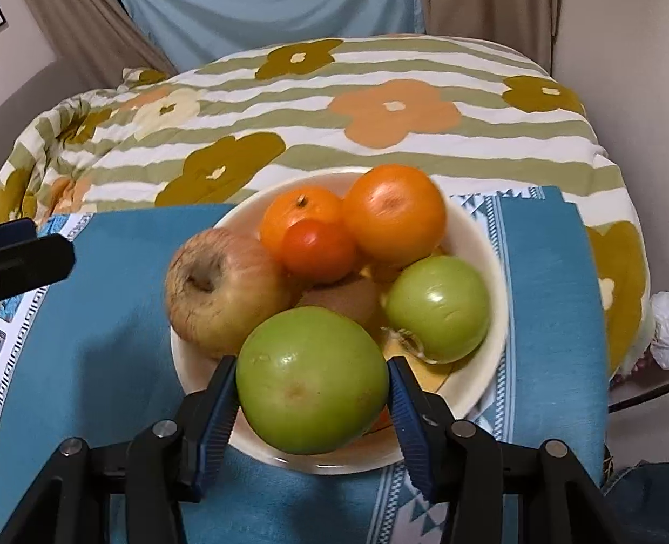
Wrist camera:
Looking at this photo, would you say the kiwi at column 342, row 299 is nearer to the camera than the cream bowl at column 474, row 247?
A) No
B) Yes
B
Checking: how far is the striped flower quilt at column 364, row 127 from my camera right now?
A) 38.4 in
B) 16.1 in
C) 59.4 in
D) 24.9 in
D
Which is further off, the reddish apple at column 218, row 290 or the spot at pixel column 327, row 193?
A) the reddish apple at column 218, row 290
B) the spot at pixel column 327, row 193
B
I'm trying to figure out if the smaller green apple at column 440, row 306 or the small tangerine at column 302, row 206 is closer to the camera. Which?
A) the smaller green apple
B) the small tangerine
A
